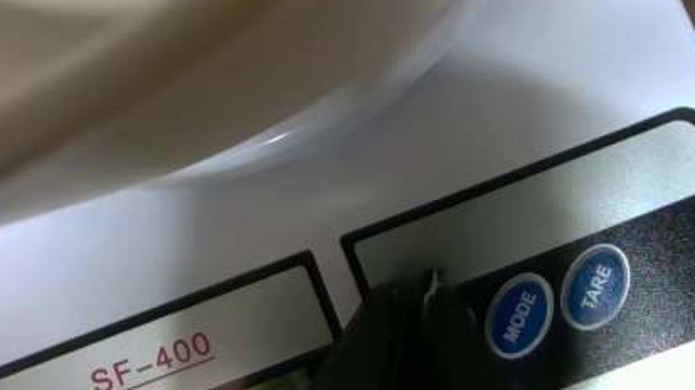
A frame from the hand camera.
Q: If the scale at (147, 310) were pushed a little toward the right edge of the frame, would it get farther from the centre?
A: no
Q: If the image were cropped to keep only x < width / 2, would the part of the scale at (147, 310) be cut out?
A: no
